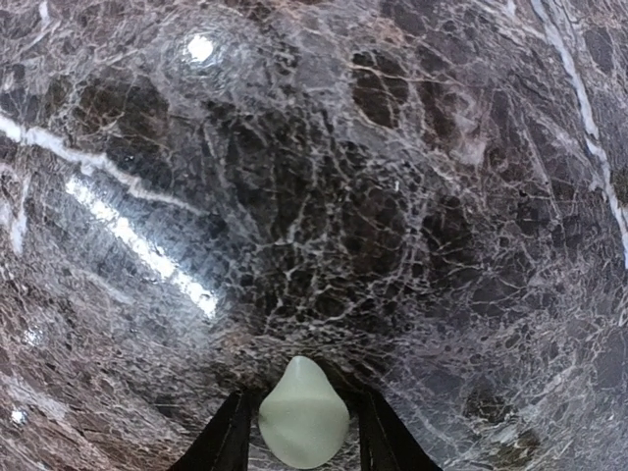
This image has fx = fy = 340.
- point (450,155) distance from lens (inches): 3.1
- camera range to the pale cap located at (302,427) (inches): 3.2
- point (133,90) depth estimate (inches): 3.0
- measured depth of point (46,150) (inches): 3.1
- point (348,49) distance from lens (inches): 2.9
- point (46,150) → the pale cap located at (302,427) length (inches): 4.3
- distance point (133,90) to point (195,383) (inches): 3.4
